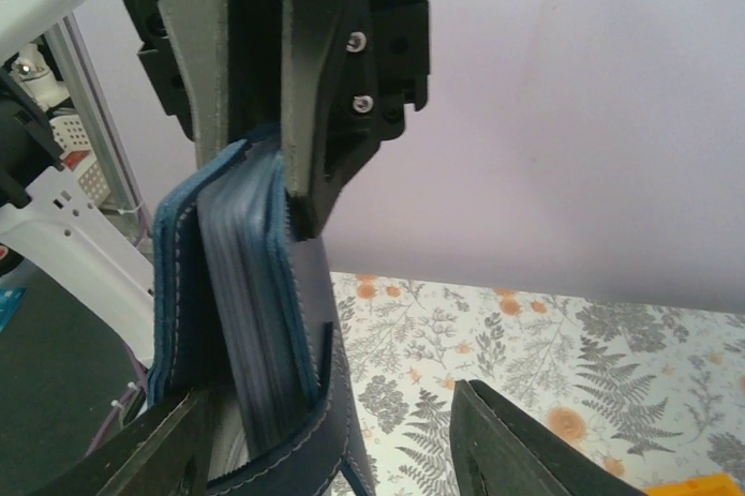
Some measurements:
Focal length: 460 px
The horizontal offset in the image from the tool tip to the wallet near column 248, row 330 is 1.7 centimeters to the left.
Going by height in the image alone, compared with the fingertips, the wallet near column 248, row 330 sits higher.
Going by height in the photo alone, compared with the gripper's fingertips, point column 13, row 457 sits lower.
